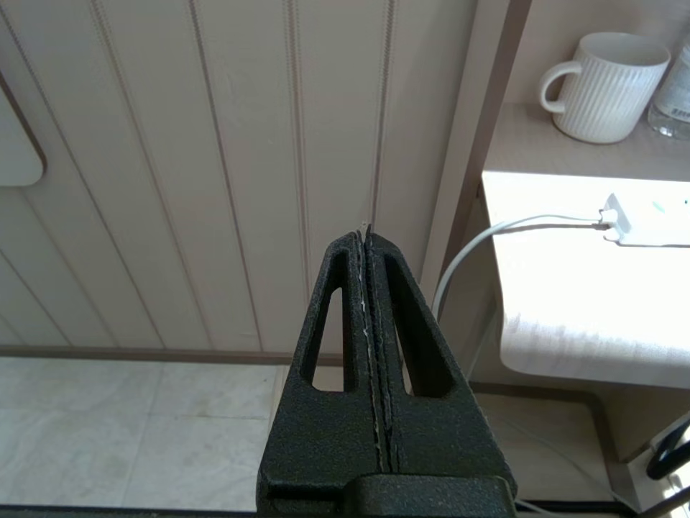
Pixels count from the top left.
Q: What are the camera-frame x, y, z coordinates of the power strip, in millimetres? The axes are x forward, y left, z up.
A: 404, -300, 42
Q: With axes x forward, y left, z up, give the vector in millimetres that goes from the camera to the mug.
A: 457, -294, 198
